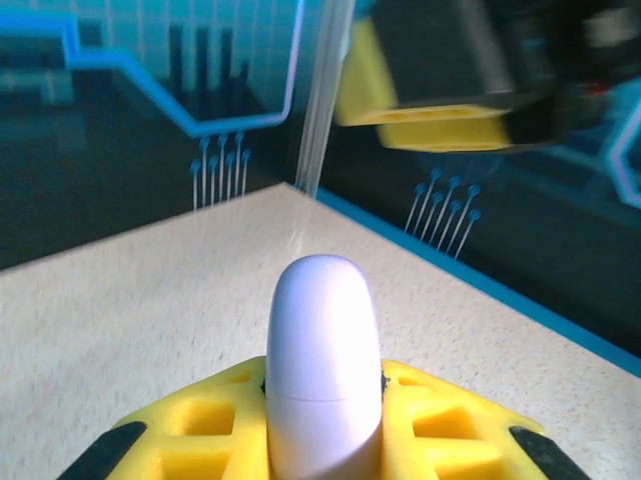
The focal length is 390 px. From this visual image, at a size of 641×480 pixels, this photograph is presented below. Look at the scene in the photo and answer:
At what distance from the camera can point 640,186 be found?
51.7cm

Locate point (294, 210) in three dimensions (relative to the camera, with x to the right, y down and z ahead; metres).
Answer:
(-0.049, -0.056, 0.759)

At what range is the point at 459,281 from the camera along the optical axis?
2.147ft

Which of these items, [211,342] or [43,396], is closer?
[43,396]

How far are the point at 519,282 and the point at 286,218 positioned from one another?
0.42 m

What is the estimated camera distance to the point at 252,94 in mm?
675

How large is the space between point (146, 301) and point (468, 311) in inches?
17.99

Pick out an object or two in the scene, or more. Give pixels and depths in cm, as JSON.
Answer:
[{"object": "purple case", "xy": [321, 310], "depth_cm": 6.3}]

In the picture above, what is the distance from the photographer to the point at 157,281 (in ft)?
1.73

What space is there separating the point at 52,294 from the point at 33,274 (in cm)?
5.2

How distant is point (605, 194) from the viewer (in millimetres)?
545

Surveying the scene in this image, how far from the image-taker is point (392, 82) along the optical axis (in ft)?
0.43

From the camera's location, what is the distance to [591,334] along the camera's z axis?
60.7 centimetres

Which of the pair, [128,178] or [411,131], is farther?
[128,178]

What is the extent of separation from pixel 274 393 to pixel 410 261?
25.12 inches

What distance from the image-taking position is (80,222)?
54.3cm

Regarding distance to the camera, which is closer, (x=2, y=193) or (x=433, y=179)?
(x=2, y=193)

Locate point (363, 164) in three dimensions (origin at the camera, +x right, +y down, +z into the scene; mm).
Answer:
(87, -153, 797)
